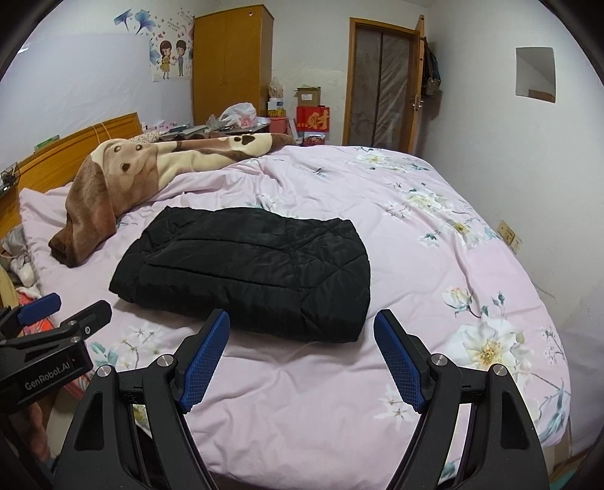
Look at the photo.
Report the depth value at the surface at (490, 225).
(A) 7 feet
(B) 13 feet
(C) 4 feet
(D) 2 feet
=> C
Q: distance between the surface at (389, 69) and the surface at (461, 180)?
(A) 3 feet
(B) 6 feet
=> B
What distance separates the surface at (461, 180) from the camera?
(A) 3 feet
(B) 5 feet
(C) 1 foot
(D) 11 feet
=> B
Is the distance from the camera to the surface at (389, 69) smaller than the distance from the camera to the surface at (379, 266)?
(A) Yes
(B) No
=> B
What is the depth value of the surface at (404, 100)?
(A) 13 feet
(B) 8 feet
(C) 20 feet
=> B
Camera-wise, the surface at (450, 147) or the surface at (199, 236), which is closer?
(A) the surface at (199, 236)
(B) the surface at (450, 147)
=> A
How long would a straight line from the surface at (199, 236) to the surface at (450, 147) be?
(A) 54 feet
(B) 15 feet
(C) 8 feet
(D) 28 feet
=> C
